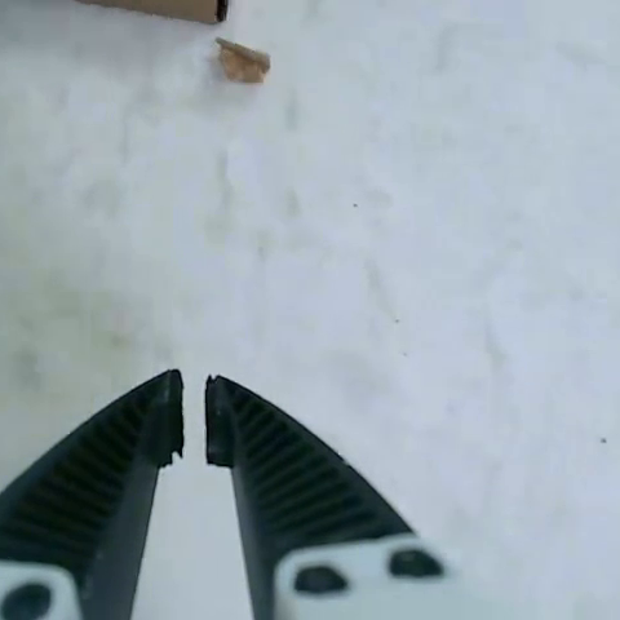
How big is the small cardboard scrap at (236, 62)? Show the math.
True span ≈ 1.8 cm
Edge pixels: (218, 56), (266, 72)
Span in pixels = √((266 - 218)² + (72 - 56)²) = 51 px
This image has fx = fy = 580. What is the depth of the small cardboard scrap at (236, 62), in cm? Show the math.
Distance from the camera = focal length · true span / span in pixels = 580 · 1.8 / 51 = 20.5 cm
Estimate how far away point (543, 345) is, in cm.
19.4
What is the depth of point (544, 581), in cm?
18.3
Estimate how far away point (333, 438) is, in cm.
18.8
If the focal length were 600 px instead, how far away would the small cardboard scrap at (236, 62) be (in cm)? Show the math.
Distance from the camera = focal length · true span / span in pixels = 600 · 1.8 / 51 = 21.2 cm
